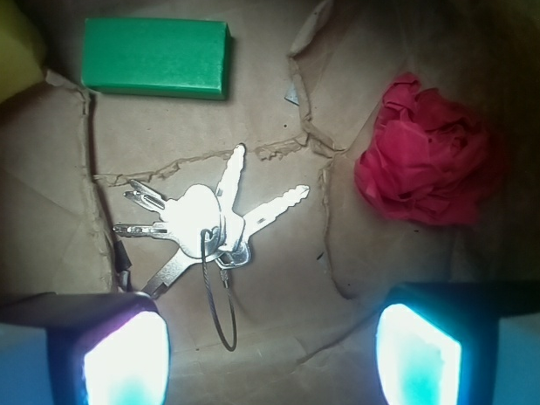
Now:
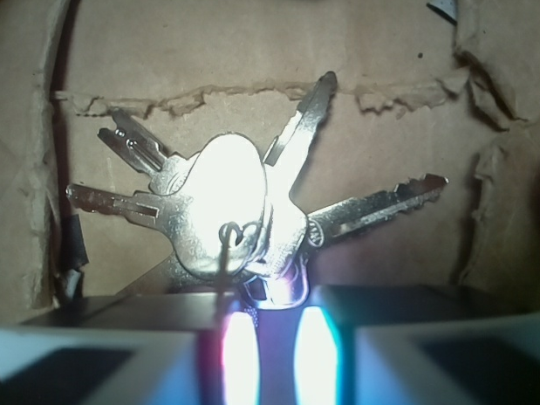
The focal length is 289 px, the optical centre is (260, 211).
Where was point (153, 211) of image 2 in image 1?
[165, 230]
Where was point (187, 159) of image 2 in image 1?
[176, 200]
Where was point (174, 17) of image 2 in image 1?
[152, 124]
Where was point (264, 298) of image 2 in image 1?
[229, 262]
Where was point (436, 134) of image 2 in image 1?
[299, 165]
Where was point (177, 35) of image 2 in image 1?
[157, 134]
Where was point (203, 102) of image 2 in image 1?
[178, 168]
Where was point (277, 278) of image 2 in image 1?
[233, 251]
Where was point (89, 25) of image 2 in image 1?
[103, 133]
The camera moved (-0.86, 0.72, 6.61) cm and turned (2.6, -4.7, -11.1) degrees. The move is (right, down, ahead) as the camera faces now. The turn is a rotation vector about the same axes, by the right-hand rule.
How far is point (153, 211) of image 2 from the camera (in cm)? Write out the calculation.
Match in image 1: (165, 230)
Lens distortion: small
Corrected for the turn = (165, 230) rotated by (-2.6, 4.7, 11.1) degrees = (187, 227)
Shift in x = 187 − 153 = 34 px
Pixels from centre = 187 − 260 = -73 px
Depth = (focal length × move right − pixels from centre × move ahead) / shift = (289 × (-0.86) − (-73) × 6.61) / 34 = (-248.54 − (-482.53)) / 34 = 233.99 / 34 = 6.9 cm
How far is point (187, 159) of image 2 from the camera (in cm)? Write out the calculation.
Match in image 1: (176, 200)
Lens distortion: small
Corrected for the turn = (176, 200) rotated by (-2.6, 4.7, 11.1) degrees = (203, 200)
Shift in y = 200 − 159 = 41 px
Pixels from centre = 200 − 211 = -11 px
Depth = (focal length × move down − pixels from centre × move ahead) / shift = (289 × 0.72 − (-11) × 6.61) / 41 = (208.08 − (-72.71)) / 41 = 280.79 / 41 = 6.8 cm
